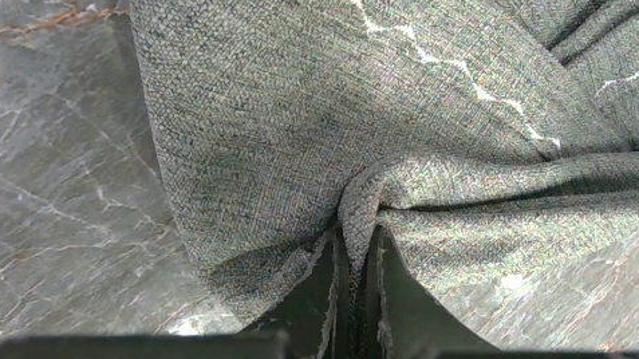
For this frame, decide whether the end effector is aligned with the cloth at pixel (497, 58) to within 0.037m. (Y/N)
N
Tool tip moves 0.11m along its heading. Still short of the cloth at pixel (497, 58) afterwards? (Y/N)
N
